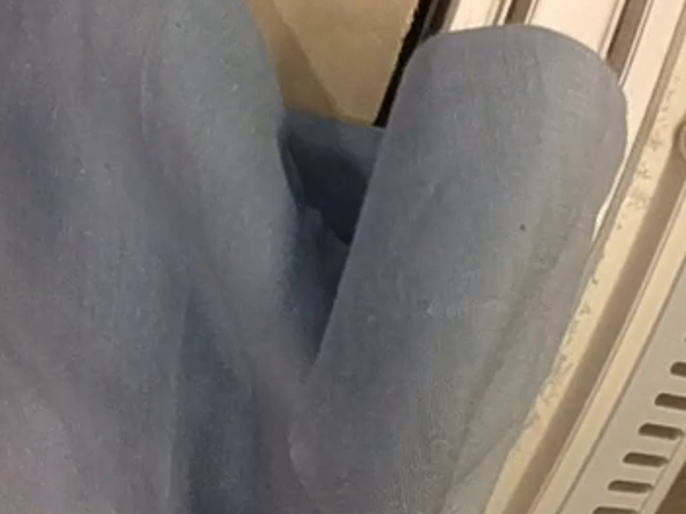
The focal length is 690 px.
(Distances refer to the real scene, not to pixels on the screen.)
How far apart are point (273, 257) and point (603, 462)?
126 millimetres

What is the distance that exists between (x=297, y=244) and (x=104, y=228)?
0.154ft

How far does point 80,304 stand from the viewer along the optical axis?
161 millimetres

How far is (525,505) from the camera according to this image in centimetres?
20.0

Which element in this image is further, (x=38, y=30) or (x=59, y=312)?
(x=59, y=312)

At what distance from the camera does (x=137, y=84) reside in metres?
0.143

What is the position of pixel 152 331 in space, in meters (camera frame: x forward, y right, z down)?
(0.161, -0.046, 0.018)

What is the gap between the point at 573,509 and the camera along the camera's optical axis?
0.203 meters

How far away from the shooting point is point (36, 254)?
158 mm

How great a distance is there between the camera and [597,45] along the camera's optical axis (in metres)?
0.156

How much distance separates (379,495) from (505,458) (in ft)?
0.360

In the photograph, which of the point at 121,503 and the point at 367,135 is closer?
the point at 367,135

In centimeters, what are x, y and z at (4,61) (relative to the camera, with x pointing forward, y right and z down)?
(14.3, -7.9, -4.4)

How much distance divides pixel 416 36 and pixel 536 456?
0.409 ft

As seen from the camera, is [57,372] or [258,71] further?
[57,372]

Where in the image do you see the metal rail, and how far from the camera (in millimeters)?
(669, 32), 156 millimeters

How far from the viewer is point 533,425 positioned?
0.621ft

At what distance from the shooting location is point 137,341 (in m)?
0.162
